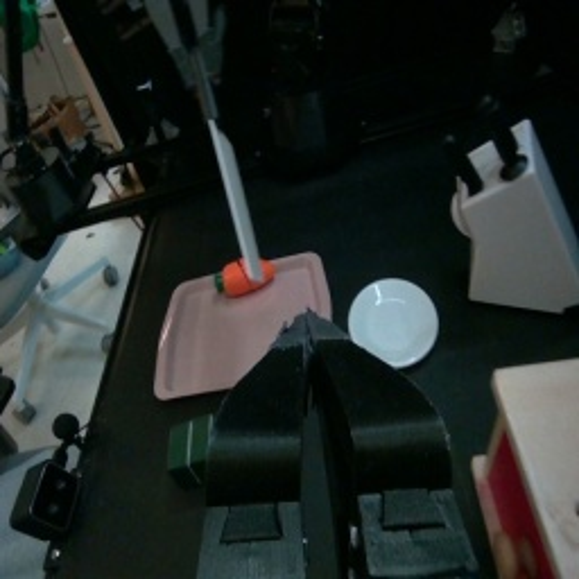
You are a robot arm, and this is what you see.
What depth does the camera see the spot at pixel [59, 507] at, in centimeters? 35.7
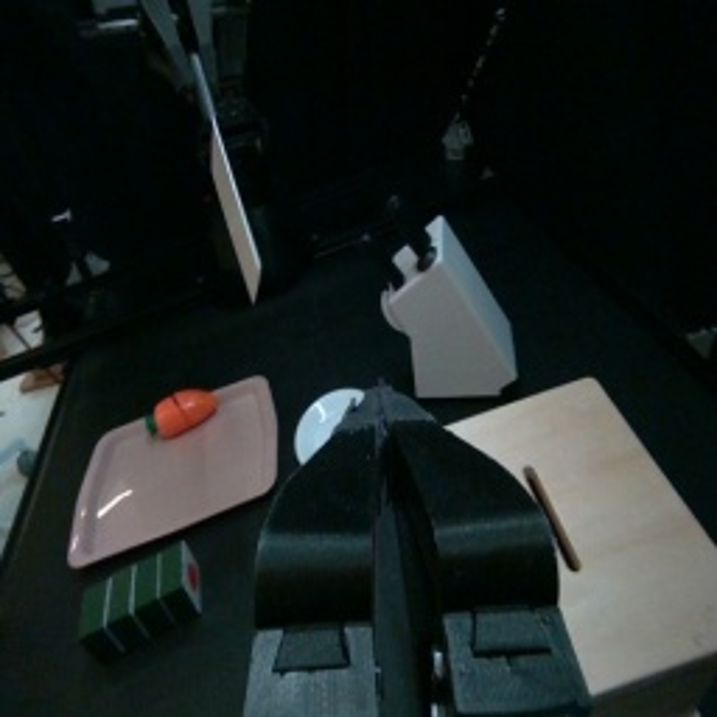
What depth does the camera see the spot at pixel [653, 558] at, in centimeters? 22.1
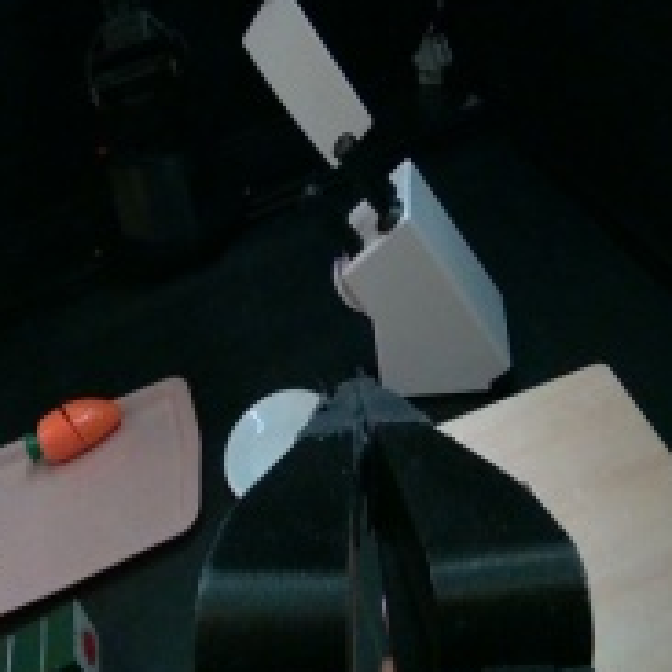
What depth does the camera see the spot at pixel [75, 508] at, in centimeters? 49.3
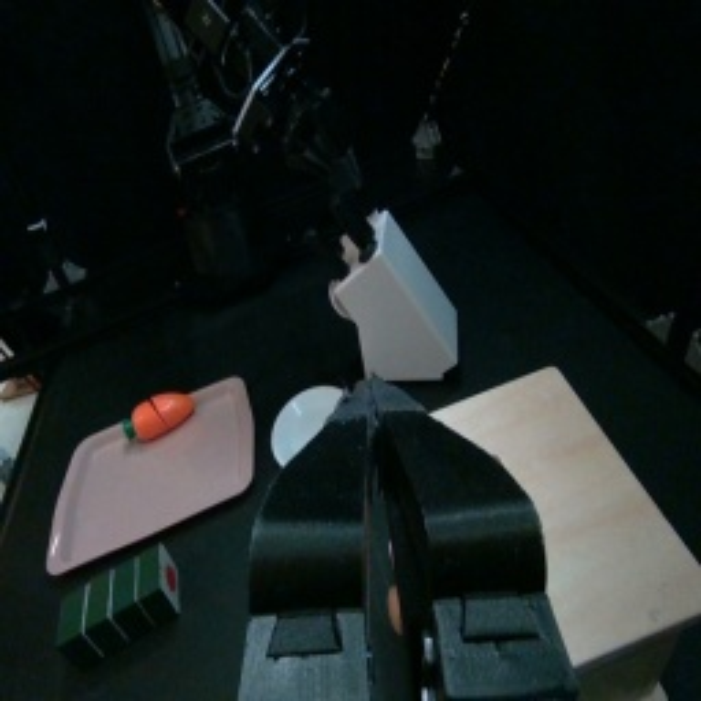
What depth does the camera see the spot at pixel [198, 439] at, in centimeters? 52.1
